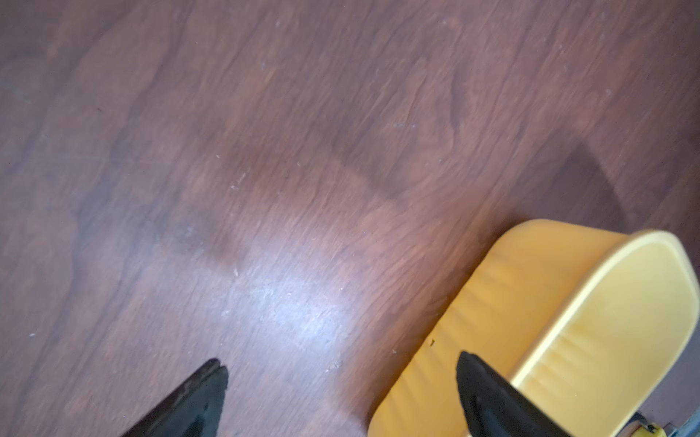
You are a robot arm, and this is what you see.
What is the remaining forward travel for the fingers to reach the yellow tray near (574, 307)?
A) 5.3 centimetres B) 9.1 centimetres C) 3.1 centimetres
C
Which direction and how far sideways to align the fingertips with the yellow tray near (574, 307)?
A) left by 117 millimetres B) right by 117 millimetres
B
